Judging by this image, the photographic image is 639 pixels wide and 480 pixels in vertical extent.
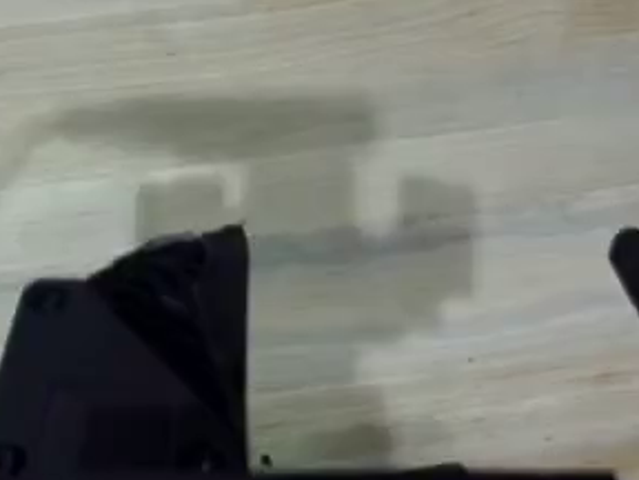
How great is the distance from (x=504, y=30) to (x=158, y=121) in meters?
0.21

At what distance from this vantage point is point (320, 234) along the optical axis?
47.8cm

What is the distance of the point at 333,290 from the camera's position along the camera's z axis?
0.48 m

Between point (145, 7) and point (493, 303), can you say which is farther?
point (493, 303)

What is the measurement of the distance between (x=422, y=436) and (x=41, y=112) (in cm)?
29.5

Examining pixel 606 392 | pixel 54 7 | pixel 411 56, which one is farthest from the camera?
pixel 606 392

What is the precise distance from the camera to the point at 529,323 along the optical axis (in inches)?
19.73

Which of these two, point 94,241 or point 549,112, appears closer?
point 94,241

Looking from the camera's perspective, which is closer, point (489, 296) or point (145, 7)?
point (145, 7)

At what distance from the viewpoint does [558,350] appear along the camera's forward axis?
1.658 feet

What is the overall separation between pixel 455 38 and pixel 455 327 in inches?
6.73

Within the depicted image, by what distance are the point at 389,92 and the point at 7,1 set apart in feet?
0.74

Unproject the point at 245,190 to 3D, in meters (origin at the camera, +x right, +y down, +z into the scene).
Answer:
(-0.044, -0.029, 0.469)

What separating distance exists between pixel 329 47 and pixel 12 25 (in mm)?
183

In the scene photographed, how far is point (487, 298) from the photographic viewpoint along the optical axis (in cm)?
49.6

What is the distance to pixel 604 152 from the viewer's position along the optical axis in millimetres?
498

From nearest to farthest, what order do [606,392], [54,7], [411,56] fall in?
[54,7] < [411,56] < [606,392]

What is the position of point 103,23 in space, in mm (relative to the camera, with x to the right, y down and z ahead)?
(-124, -124, 448)

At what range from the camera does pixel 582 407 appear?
511 millimetres

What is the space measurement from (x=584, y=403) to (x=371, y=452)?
132 millimetres

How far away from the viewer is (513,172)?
49.1cm

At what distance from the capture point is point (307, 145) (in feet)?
1.55

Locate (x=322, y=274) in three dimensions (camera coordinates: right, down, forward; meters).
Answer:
(0.001, 0.020, 0.481)
